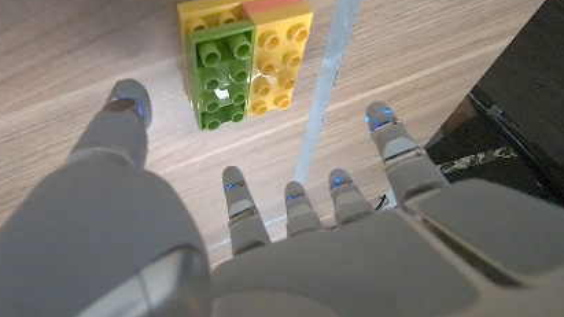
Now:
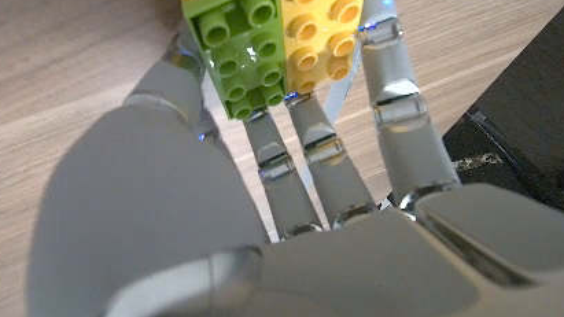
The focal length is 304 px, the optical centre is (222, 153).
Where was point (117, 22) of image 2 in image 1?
[119, 18]
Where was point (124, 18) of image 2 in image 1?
[125, 14]
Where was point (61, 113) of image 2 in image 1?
[73, 97]
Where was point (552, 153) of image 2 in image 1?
out of view
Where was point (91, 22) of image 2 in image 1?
[97, 18]
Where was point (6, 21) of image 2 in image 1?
[28, 18]
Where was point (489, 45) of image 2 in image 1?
[476, 34]
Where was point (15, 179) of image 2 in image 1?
[36, 156]
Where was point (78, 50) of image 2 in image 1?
[87, 42]
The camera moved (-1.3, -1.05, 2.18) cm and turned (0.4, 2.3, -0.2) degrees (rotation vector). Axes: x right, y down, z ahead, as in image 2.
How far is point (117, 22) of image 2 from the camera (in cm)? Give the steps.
In image 1: (119, 18)
Lens distortion: small, but non-square pixels can throw off triangulation
Depth: about 12.8 cm
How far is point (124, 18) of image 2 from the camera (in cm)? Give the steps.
In image 1: (125, 14)
Lens distortion: small, but non-square pixels can throw off triangulation
Depth: about 12.8 cm
